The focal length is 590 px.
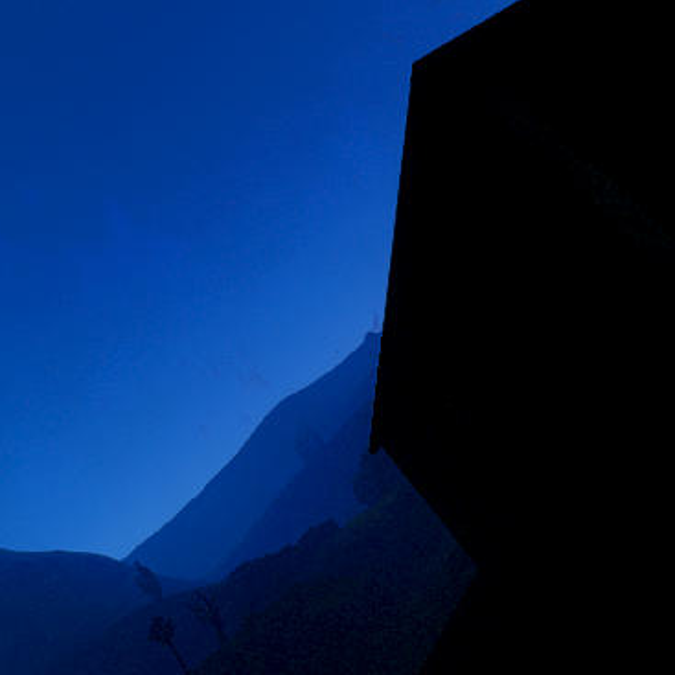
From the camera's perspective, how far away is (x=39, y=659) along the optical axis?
60439mm

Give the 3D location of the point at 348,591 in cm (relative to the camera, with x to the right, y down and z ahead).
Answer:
(96, 1386, 3509)

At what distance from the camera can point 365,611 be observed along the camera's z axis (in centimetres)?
3260

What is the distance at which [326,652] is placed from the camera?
29.7 m

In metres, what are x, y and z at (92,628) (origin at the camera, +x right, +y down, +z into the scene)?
(-22.33, 27.02, 63.93)

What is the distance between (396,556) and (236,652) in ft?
47.5

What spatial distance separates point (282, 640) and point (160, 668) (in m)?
25.5

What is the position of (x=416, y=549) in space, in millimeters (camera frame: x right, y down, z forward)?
(5828, 14517, 42893)

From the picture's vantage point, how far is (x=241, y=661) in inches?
1204

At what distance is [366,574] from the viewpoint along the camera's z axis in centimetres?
4092

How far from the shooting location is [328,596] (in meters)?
34.6

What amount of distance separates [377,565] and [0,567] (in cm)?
5537

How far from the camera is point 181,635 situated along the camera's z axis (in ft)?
179

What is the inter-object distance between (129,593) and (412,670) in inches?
2368

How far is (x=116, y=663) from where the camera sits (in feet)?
170

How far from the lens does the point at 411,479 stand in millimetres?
11644

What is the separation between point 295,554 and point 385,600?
18555mm
